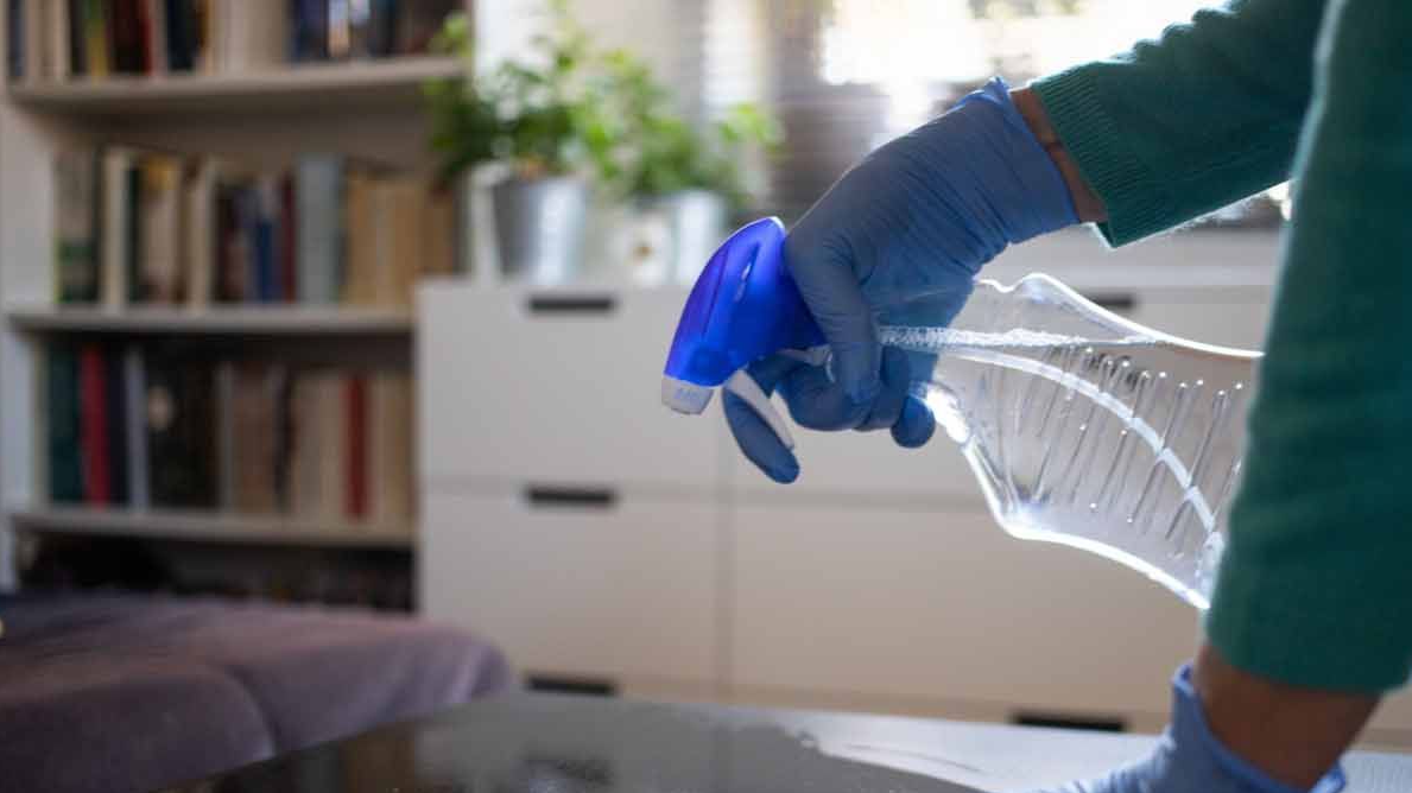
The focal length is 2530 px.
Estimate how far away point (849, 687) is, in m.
2.335
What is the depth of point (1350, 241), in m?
0.718
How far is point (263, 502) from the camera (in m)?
2.848
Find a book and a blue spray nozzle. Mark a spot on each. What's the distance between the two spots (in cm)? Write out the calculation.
Book: at (137, 427), depth ≈ 289.9 cm
Blue spray nozzle: at (736, 316), depth ≈ 93.2 cm
Difference across the image ≈ 73.0 cm
Depth difference = 289.9 - 93.2 = 196.7 cm
Straight-line distance = √(difference across the image² + depth difference²) = √(73.0² + 196.7²) = 209.8 cm
